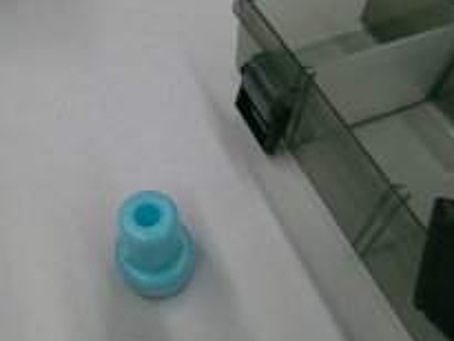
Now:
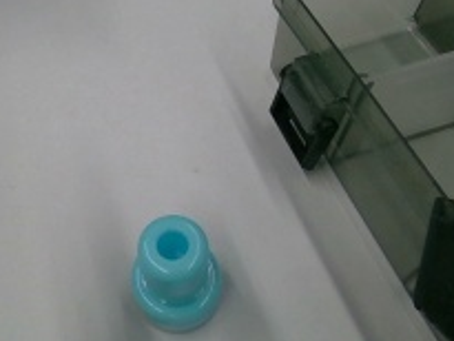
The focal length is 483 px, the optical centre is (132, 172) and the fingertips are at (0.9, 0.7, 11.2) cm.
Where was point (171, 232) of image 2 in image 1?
[146, 204]
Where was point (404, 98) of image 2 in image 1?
[347, 87]
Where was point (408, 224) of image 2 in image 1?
[358, 200]
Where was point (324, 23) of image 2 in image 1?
[276, 25]
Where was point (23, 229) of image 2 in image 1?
[17, 218]
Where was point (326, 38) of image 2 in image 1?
[277, 38]
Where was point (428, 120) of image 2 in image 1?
[374, 107]
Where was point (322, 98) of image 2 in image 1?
[275, 89]
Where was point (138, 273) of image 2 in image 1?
[120, 245]
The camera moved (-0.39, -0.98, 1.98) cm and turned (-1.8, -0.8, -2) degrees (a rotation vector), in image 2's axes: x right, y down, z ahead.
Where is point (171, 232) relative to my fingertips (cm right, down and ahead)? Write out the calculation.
Same point in image 1: (146, 204)
Lens distortion: small
Corrected for the turn = (146, 204) rotated by (1.8, 0.8, 2) degrees = (152, 189)
Parallax in y = 189 - 232 = -43 px
Pixels from centre = 189 - 172 = 17 px
Depth = (focal length * move down - pixels from centre * move ahead) / parallax = (483 * (-0.98) - 17 * 1.98) / (-43) = (-473.34 - 33.66) / (-43) = -507 / (-43) = 11.8 cm
Right of the camera = (x - centre x) * depth / focal length = (171 - 132) * 11.8 / 483 = 1.0 cm
Down from the camera = (y - centre y) * depth / focal length = (232 - 172) * 11.8 / 483 = 1.5 cm
From the fingertips = (right, down, depth) - fingertips = (1.0, 1.5, 11.8) - (0.9, 0.7, 11.2) = (0.1, 0.8, 0.6) cm
Is that point where the fingertips would close? yes
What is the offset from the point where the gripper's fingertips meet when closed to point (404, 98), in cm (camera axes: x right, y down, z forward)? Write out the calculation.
Same point in image 1: (347, 87)
Lens distortion: small
Corrected for the turn = (347, 87) rotated by (1.8, 0.8, 2) degrees = (360, 78)
Parallax in x = 360 - 404 = -44 px
Pixels from centre = 360 - 132 = 228 px
Depth = (focal length * move right - pixels from centre * move ahead) / parallax = (483 * (-0.39) - 228 * 1.98) / (-44) = (-188.37 - 451.44) / (-44) = -639.81 / (-44) = 14.5 cm
Right of the camera = (x - centre x) * depth / focal length = (404 - 132) * 14.5 / 483 = 8.2 cm
Down from the camera = (y - centre y) * depth / focal length = (98 - 172) * 14.5 / 483 = -2.2 cm
From the fingertips = (right, down, depth) - fingertips = (8.2, -2.2, 14.5) - (0.9, 0.7, 11.2) = (7.3, -2.9, 3.3) cm
Is that point where the fingertips would close? no
